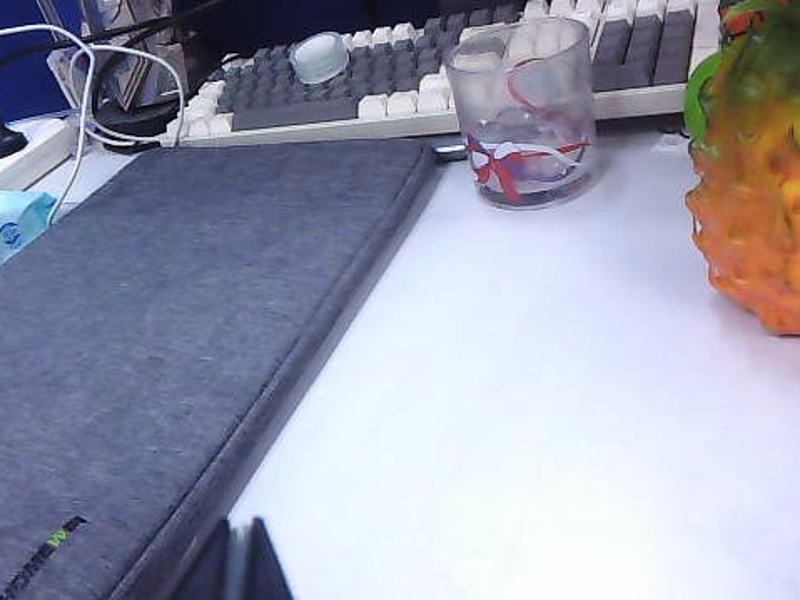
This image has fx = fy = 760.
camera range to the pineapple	27.7 centimetres
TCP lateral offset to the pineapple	Right 16.9 centimetres
